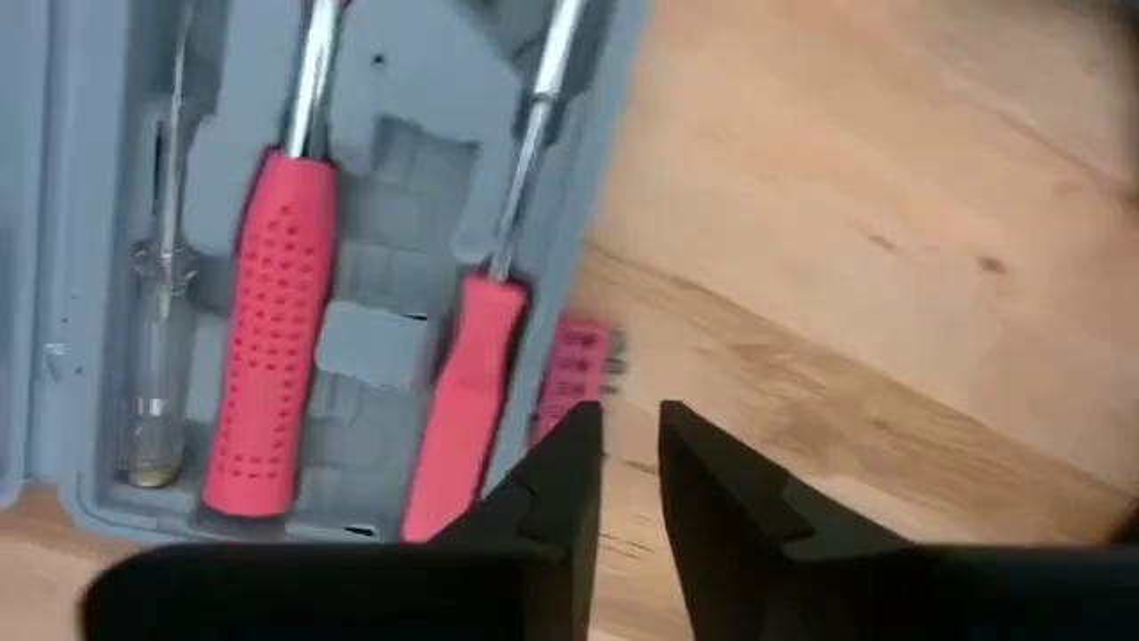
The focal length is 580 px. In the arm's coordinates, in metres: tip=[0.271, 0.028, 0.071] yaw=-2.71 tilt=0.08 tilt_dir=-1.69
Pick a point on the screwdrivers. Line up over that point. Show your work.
Screwdrivers: at (267, 321)
Spot straight below the gripper: (595, 313)
Error right in the picture ~ -0.090 m
Error up in the picture ~ 0.005 m
Picture right, in the arm's axes = (cos(yaw), sin(yaw)) = (cos(-2.71), sin(-2.71)) = (-0.908, -0.418)
Picture up, in the arm's axes = (-sin(yaw), cos(yaw)) = (0.418, -0.908)
Move = error right * picture right + error up * picture up = -0.090 * (-0.908, -0.418) + 0.005 * (0.418, -0.908) = (0.084, 0.033) m
New position = tip + move = (0.271, 0.028) + (0.084, 0.033) = (0.355, 0.061) m
Length of the move = sqrt(0.084**2 + 0.033**2) = 0.090 m
Lined up to begin with (within 0.02 m)? 0.090 >= 0.02, so no
